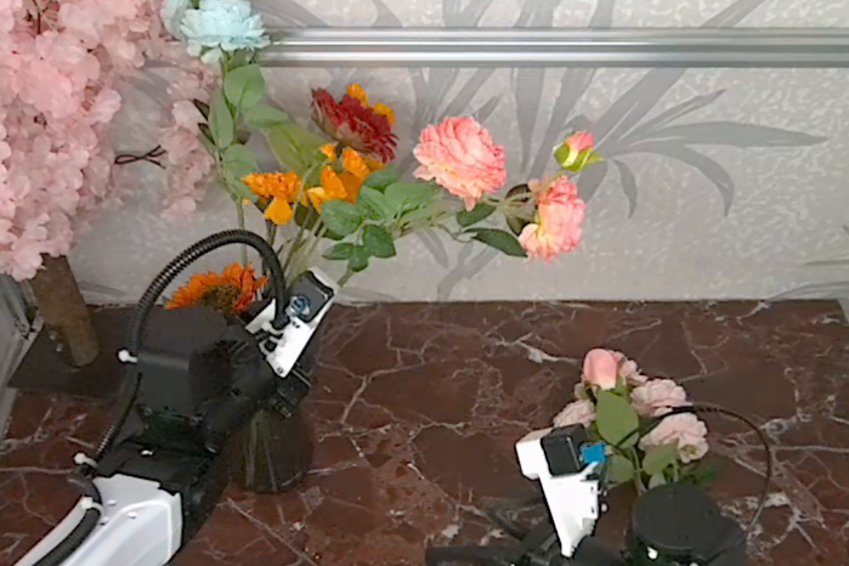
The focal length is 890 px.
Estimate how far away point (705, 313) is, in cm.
123.6
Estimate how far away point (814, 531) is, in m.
1.014
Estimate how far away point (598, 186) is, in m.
1.140
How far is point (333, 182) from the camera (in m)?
0.802
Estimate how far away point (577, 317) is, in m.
1.227
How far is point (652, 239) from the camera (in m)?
1.197
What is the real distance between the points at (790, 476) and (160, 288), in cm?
78.6
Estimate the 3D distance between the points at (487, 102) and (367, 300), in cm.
33.0
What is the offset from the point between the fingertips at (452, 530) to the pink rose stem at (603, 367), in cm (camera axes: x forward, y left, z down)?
31.5, -19.2, -14.0
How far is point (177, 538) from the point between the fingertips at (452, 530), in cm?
22.4
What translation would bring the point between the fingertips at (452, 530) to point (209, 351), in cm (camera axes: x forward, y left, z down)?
-8.0, 18.1, -14.3
